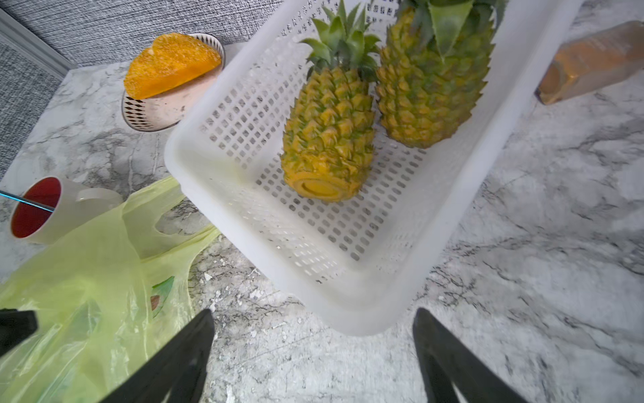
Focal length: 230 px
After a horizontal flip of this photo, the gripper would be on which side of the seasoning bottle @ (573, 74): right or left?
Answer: right
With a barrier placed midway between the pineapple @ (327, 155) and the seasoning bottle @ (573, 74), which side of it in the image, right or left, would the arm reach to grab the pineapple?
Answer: left
